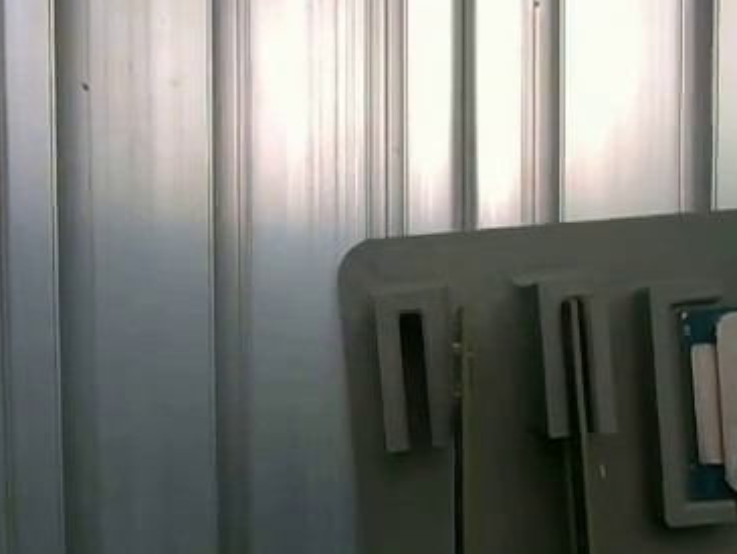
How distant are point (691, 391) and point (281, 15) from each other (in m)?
0.137

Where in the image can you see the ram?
(467,474)

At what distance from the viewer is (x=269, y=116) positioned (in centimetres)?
20.8

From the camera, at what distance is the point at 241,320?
206mm

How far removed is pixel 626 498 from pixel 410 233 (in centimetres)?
8.5

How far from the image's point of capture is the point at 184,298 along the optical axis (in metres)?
0.205

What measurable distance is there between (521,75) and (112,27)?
104 millimetres

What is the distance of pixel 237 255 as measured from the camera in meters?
0.207

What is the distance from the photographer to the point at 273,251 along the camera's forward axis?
8.05 inches

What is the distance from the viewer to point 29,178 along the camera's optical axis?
209 mm

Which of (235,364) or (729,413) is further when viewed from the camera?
(235,364)

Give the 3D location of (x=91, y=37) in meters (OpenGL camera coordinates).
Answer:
(-0.069, 0.060, -0.211)

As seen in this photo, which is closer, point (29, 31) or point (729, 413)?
point (729, 413)

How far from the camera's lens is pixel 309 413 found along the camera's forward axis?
20.1 centimetres

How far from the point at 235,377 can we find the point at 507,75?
0.339 ft

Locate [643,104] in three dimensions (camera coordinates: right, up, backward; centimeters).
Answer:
(7.0, 4.4, -20.4)

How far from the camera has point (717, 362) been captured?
0.179m
